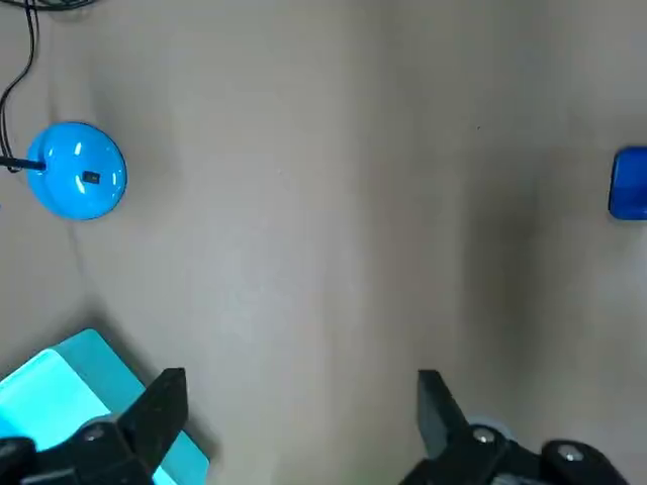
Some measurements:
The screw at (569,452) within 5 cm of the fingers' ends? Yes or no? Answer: No.
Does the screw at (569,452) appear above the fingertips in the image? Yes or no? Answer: No.
